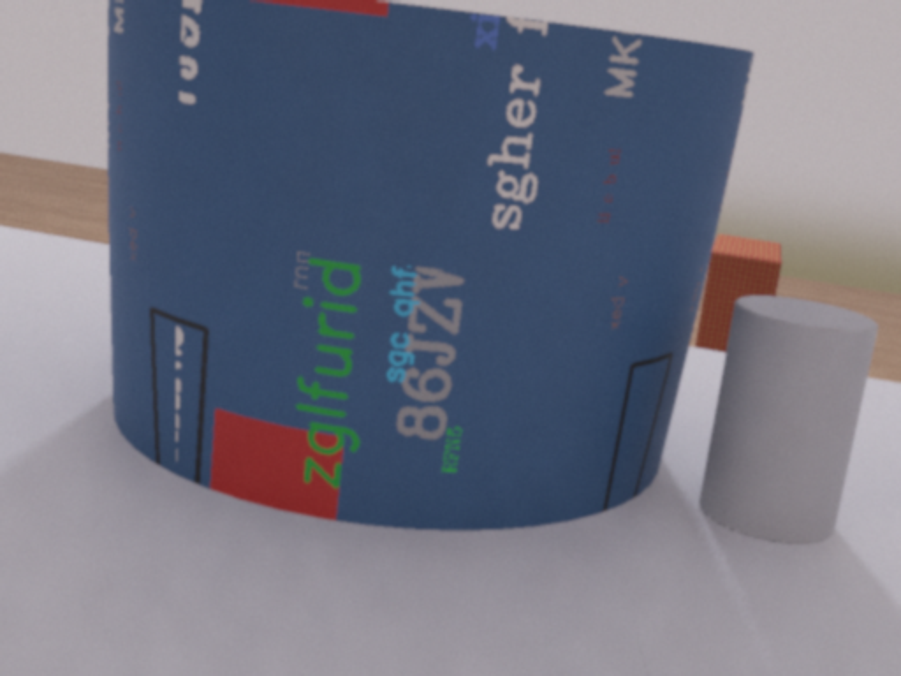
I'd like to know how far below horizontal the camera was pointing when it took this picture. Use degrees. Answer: 14 deg
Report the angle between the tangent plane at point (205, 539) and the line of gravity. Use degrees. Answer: 90 deg
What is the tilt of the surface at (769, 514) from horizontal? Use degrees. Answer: 90 deg
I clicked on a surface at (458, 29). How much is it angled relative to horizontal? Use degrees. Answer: 89 deg
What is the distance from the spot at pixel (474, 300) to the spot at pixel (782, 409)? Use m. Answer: 0.109 m
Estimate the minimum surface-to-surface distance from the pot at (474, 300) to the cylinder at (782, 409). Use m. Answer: 0.014 m
